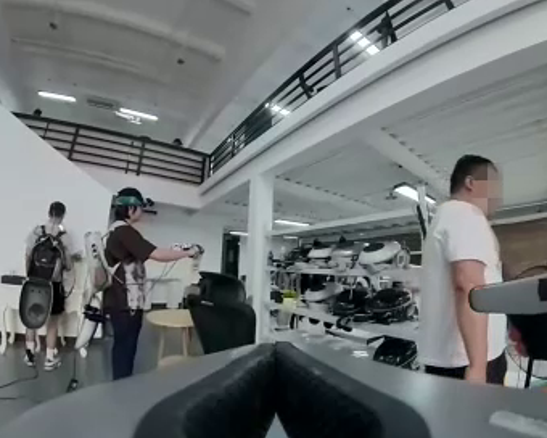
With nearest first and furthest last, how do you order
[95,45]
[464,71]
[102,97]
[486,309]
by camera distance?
1. [486,309]
2. [464,71]
3. [95,45]
4. [102,97]

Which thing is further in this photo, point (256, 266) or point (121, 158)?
point (121, 158)

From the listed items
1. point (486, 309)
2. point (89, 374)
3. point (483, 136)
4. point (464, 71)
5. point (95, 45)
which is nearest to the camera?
point (486, 309)

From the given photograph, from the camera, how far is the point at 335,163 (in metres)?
3.391

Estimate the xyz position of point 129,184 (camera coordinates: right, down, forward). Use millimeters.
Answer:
(-2821, -685, 4349)

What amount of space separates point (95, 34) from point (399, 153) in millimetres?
6685

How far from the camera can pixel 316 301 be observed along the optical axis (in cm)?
237.0

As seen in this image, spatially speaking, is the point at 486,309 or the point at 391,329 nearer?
the point at 486,309

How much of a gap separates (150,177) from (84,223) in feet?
7.062

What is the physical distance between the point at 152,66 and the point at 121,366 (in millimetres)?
6685

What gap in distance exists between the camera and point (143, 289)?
5.378 ft

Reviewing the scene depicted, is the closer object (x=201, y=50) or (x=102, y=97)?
(x=201, y=50)

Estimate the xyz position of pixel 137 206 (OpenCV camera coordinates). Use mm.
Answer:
(-1048, -95, 1735)

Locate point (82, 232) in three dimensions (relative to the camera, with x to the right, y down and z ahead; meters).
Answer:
(-2.426, 0.167, 2.635)

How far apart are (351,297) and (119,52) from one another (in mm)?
7066

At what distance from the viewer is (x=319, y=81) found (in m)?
2.770

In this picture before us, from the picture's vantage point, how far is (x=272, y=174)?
3.202 metres

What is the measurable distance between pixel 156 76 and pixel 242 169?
464.4 centimetres

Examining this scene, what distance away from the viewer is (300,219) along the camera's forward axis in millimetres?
5932

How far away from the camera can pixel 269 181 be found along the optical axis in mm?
3244

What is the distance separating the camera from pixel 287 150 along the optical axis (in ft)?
8.804

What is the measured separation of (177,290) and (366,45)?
19.595 feet

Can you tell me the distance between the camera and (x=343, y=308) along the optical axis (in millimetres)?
1985
